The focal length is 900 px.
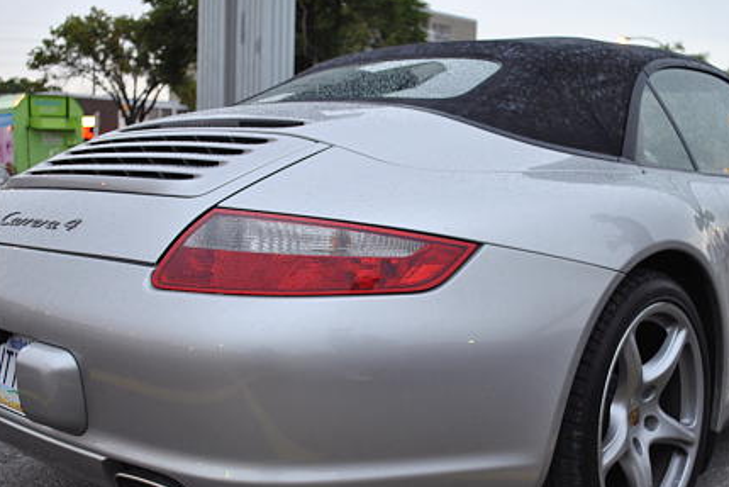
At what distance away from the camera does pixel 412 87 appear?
2.51 metres

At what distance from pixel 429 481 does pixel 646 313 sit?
70 centimetres

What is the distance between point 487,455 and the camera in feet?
5.93

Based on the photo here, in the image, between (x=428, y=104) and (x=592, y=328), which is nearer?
(x=592, y=328)

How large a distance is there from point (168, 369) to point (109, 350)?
150mm

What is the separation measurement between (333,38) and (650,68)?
28652mm

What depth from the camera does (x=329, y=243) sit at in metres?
1.73

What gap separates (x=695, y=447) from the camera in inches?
92.7

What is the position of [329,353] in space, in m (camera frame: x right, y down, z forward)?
(-0.06, 0.20, 1.64)

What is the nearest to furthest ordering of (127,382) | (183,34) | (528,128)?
(127,382)
(528,128)
(183,34)

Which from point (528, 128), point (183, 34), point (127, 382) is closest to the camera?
point (127, 382)

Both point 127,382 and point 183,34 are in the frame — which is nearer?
point 127,382

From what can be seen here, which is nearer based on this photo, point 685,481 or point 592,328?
point 592,328

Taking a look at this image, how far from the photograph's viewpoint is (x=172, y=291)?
5.73ft

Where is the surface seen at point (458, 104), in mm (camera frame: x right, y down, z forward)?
(239, -352, 2290)

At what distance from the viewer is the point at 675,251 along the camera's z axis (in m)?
2.26

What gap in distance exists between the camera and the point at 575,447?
1.92m

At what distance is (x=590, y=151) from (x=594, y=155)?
1 centimetres

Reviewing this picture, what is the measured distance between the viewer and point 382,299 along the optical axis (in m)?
1.69

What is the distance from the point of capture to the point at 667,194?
7.59 ft

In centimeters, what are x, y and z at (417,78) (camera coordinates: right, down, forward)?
(15, -47, 257)

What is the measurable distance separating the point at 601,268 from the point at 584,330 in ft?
0.49

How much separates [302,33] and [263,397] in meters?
29.6
